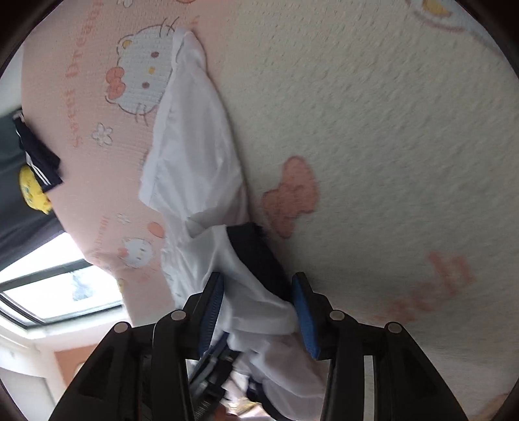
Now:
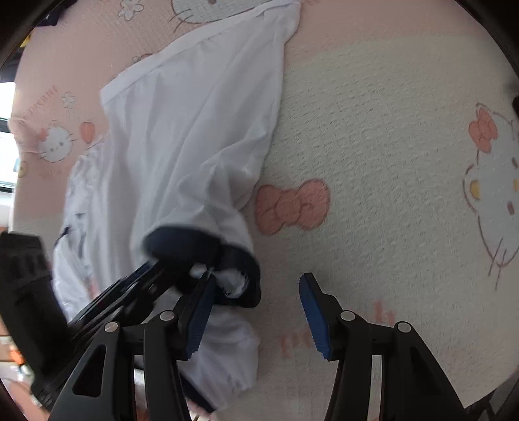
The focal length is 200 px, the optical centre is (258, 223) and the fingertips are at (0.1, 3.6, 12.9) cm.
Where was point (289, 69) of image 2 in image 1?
[220, 86]
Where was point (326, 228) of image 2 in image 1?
[324, 200]
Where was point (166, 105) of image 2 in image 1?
[183, 179]
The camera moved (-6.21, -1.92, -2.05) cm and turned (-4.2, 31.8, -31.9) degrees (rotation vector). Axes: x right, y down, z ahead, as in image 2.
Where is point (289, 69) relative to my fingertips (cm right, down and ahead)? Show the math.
Same point in image 1: (220, 86)
Lens distortion: large, but it has little effect on this depth
Corrected for the turn = (220, 86) rotated by (4.2, -31.8, 31.9) degrees = (194, 4)
Parallax in x = 194 − 289 = -95 px
Pixels from centre = 194 − 258 = -64 px
Depth = (focal length × move right − pixels from centre × move ahead) / parallax = (200 × (-6.21) − (-64) × (-2.05)) / (-95) = (-1242 − 131.2) / (-95) = -1373.2 / (-95) = 14.5 cm
Right of the camera ≈ 2.9 cm
Down from the camera ≈ -14.5 cm
From the fingertips = (right, down, depth) − fingertips = (2.9, -14.5, 14.5) − (0.1, 3.6, 12.9) = (2.8, -18.1, 1.6) cm
Between the fingers? no
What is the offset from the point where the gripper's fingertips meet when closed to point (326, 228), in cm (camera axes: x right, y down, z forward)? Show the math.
Same point in image 1: (324, 200)
Lens distortion: small
Corrected for the turn = (324, 200) rotated by (4.2, -31.8, 31.9) degrees = (222, 194)
Parallax in x = 222 − 326 = -104 px
Pixels from centre = 222 − 258 = -36 px
Depth = (focal length × move right − pixels from centre × move ahead) / parallax = (200 × (-6.21) − (-36) × (-2.05)) / (-104) = (-1242 − 73.8) / (-104) = -1315.8 / (-104) = 12.7 cm
Right of the camera = (x − centre x) × depth / focal length = (326 − 258) × 12.7 / 200 = 4.3 cm
Down from the camera = (y − centre y) × depth / focal length = (228 − 223) × 12.7 / 200 = 0.3 cm
From the fingertips = (right, down, depth) − fingertips = (4.3, 0.3, 12.7) − (0.1, 3.6, 12.9) = (4.2, -3.3, -0.2) cm
Between the fingers? no
